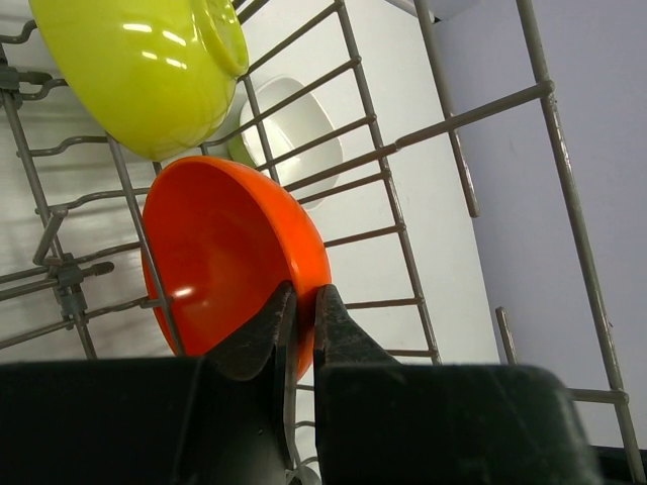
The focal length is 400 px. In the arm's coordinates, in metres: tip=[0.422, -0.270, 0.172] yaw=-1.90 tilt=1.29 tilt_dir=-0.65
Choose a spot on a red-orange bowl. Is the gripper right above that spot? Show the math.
Red-orange bowl: at (229, 234)
Where the gripper would land: (184, 310)
Gap right in the picture: about 0.004 m
Gap up in the picture: about 0.036 m
Picture right, in the arm's axes = (cos(yaw), sin(yaw)) = (cos(-1.90), sin(-1.90)) = (-0.323, -0.946)
Picture up, in the arm's axes = (-sin(yaw), cos(yaw)) = (0.946, -0.323)
Move = gap right * picture right + gap up * picture up = 0.004 * (-0.323, -0.946) + 0.036 * (0.946, -0.323) = (0.033, -0.015) m
New position = tip + move = (0.422, -0.270) + (0.033, -0.015) = (0.455, -0.285) m
Distance to move = sqrt(0.033^2 + (-0.015)^2) = 0.036 m
Lined up (within 0.02 m)? 0.036 >= 0.02, so no
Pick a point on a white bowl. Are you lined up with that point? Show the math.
White bowl: at (301, 121)
Where the gripper would land: (184, 310)
Gap right in the picture: about 0.112 m
Gap up in the picture: about 0.180 m
Picture right, in the arm's axes = (cos(yaw), sin(yaw)) = (cos(-1.90), sin(-1.90)) = (-0.323, -0.946)
Picture up, in the arm's axes = (-sin(yaw), cos(yaw)) = (0.946, -0.323)
Move = gap right * picture right + gap up * picture up = 0.112 * (-0.323, -0.946) + 0.180 * (0.946, -0.323) = (0.134, -0.164) m
New position = tip + move = (0.422, -0.270) + (0.134, -0.164) = (0.556, -0.434) m
Distance to move = sqrt(0.134^2 + (-0.164)^2) = 0.212 m
Lined up (within 0.02 m)? 0.212 >= 0.02, so no
